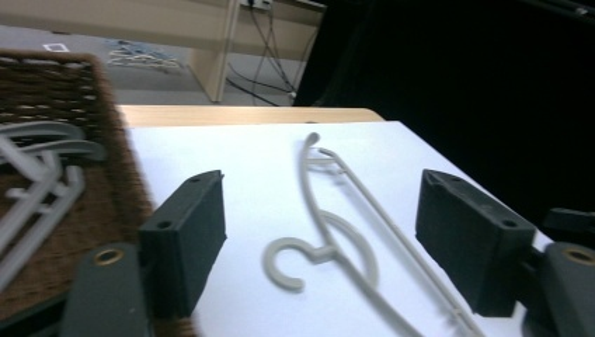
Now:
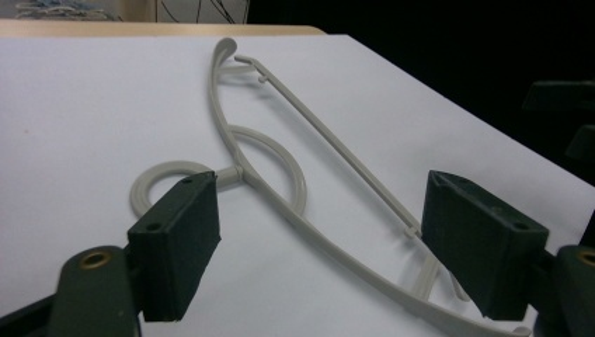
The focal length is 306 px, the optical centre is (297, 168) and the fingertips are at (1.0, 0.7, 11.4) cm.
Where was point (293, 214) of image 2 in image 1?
[370, 287]
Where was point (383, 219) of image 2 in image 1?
[433, 298]
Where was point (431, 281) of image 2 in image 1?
out of view
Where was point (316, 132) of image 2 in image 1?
[380, 217]
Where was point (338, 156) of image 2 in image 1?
[398, 240]
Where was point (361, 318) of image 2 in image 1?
out of view
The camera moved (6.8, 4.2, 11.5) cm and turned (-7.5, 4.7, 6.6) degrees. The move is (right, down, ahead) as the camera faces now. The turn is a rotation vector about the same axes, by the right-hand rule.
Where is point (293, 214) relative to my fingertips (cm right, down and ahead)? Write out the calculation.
In image 1: (370, 287)
Lens distortion: small
Without the rotation = (370, 287) rotated by (7.5, -4.7, -6.6) degrees = (352, 234)
Parallax in x = 352 − 293 = 59 px
Pixels from centre = 352 − 297 = 55 px
Depth = (focal length × move right − pixels from centre × move ahead) ÷ parallax = (306 × 6.8 − 55 × 11.5) ÷ 59 = (2080.8 − 632.5) ÷ 59 = 1448.3 ÷ 59 = 24.5 cm
Right of the camera = (x − centre x) × depth ÷ focal length = (293 − 297) × 24.5 ÷ 306 = -0.3 cm
Down from the camera = (y − centre y) × depth ÷ focal length = (214 − 168) × 24.5 ÷ 306 = 3.7 cm
From the fingertips = (right, down, depth) − fingertips = (-0.3, 3.7, 24.5) − (1.0, 0.7, 11.4) = (-1.3, 3.0, 13.1) cm
Would the fingertips close on that exact spot? no
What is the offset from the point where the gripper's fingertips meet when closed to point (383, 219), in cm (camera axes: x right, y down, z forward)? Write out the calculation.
In image 1: (433, 298)
Lens distortion: small
Without the rotation = (433, 298) rotated by (7.5, -4.7, -6.6) degrees = (410, 236)
Parallax in x = 410 − 383 = 27 px
Pixels from centre = 410 − 297 = 113 px
Depth = (focal length × move right − pixels from centre × move ahead) ÷ parallax = (306 × 6.8 − 113 × 11.5) ÷ 27 = (2080.8 − 1299.5) ÷ 27 = 781.3 ÷ 27 = 28.9 cm
Right of the camera = (x − centre x) × depth ÷ focal length = (383 − 297) × 28.9 ÷ 306 = 8.1 cm
Down from the camera = (y − centre y) × depth ÷ focal length = (219 − 168) × 28.9 ÷ 306 = 4.8 cm
From the fingertips = (right, down, depth) − fingertips = (8.1, 4.8, 28.9) − (1.0, 0.7, 11.4) = (7.1, 4.1, 17.5) cm
Would the fingertips close on that exact spot? no
